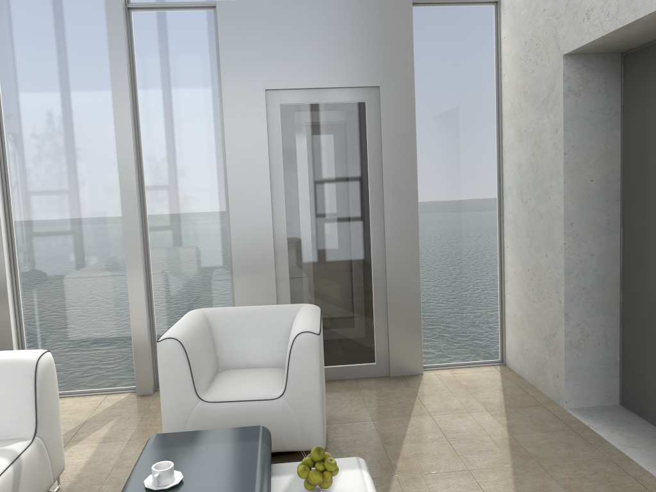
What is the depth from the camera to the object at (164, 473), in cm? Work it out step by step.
Edge pixels: (163, 460), (163, 486)
Actual size across the line of sight: about 9.0 cm
Apparent size = 486 - 460 = 26 px
Focal length: about 570 px
Depth = focal length * actual size / apparent size = 570 * 9.0 / 26 = 197.3 cm
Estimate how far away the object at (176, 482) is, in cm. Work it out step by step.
Edge pixels: (144, 484), (183, 477)
Actual size across the line of sight: about 14.1 cm
Apparent size = sqrt((183 - 144)^2 + (484 - 477)^2) = 40 px
Depth = focal length * actual size / apparent size = 570 * 14.1 / 40 = 200.9 cm
